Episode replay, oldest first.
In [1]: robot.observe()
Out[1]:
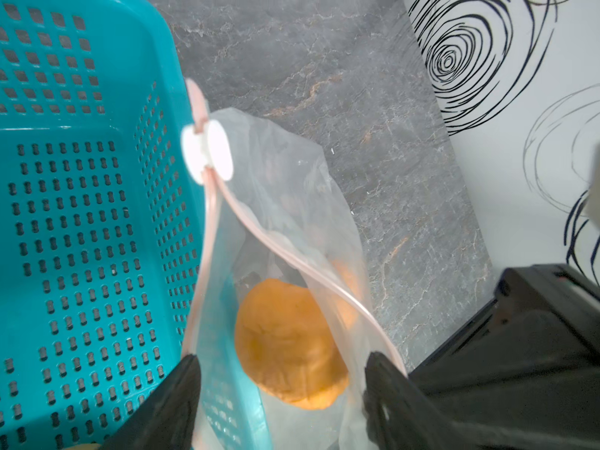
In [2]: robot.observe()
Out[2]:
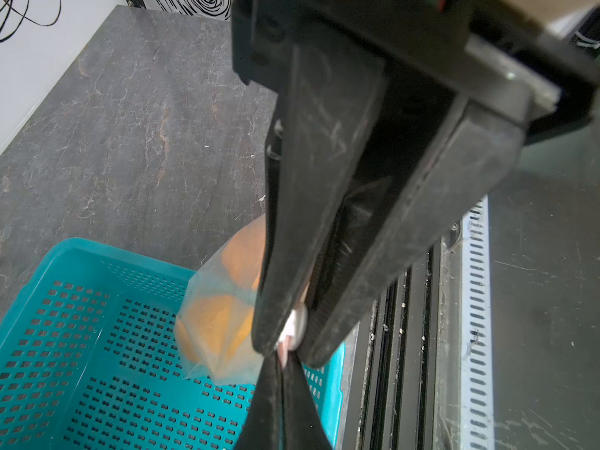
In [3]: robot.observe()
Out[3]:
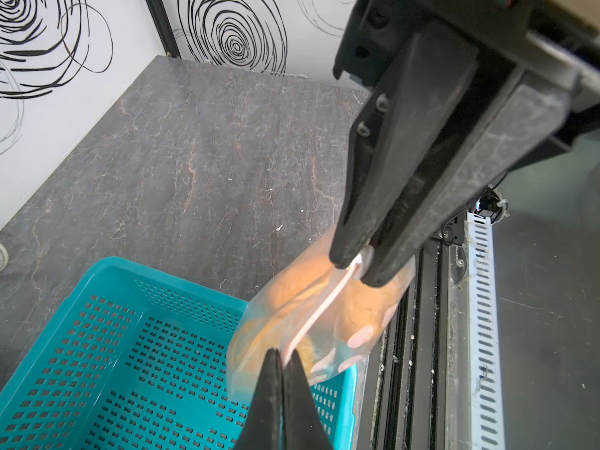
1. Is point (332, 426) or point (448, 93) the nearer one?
point (448, 93)
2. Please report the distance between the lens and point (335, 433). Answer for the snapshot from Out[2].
about 22.6cm
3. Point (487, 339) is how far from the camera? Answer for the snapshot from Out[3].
about 38.7cm
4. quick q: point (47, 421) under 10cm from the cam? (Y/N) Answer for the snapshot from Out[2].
N
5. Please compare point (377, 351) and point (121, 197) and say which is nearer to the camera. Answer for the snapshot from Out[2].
point (377, 351)
